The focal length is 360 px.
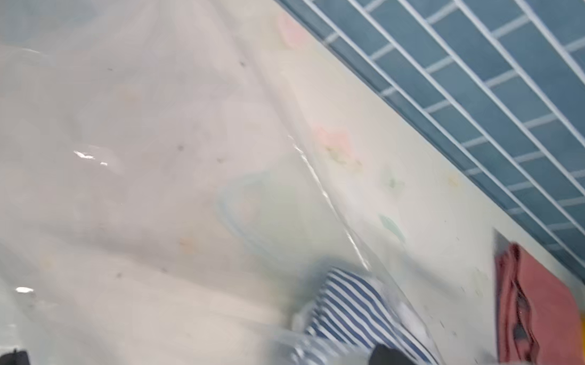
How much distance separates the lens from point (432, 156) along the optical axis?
0.610m

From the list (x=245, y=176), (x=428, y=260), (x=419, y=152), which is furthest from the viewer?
(x=419, y=152)

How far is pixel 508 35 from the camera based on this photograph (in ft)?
1.597

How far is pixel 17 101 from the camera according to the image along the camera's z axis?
22.5 centimetres

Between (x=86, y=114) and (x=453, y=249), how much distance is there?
50.7cm

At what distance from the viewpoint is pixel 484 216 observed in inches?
26.02

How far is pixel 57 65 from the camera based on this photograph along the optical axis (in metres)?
0.251

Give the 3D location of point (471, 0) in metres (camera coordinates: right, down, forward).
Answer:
(0.195, -0.197, 0.453)

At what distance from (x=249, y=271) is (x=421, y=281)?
0.838 feet

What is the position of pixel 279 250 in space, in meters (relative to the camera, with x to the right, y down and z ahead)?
(-0.017, 0.061, 0.364)

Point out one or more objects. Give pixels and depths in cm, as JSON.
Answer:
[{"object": "bag", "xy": [30, 115], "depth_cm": 23.0}]

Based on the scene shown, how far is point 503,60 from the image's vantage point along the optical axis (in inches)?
20.35

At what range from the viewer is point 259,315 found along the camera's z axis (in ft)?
1.091

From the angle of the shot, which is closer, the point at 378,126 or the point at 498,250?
the point at 378,126

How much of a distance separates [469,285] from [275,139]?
13.61 inches

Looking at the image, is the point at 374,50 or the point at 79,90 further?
the point at 374,50

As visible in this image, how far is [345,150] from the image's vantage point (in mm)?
476

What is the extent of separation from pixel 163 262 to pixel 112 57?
17.4 centimetres
